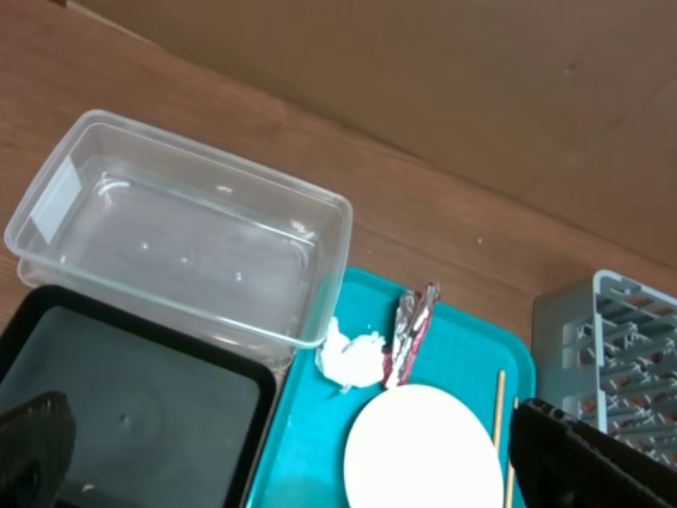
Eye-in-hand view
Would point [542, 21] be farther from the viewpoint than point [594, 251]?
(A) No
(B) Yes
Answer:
(A) No
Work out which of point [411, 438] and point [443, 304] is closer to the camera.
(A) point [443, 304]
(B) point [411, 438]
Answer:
(B) point [411, 438]
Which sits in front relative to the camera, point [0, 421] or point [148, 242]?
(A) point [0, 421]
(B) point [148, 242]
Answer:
(A) point [0, 421]
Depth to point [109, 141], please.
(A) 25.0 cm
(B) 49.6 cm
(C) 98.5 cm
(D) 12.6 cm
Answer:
(B) 49.6 cm
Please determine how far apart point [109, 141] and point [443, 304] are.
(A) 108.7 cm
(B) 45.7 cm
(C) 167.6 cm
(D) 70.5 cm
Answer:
(B) 45.7 cm
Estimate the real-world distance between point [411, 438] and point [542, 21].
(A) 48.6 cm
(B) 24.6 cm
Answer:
(A) 48.6 cm
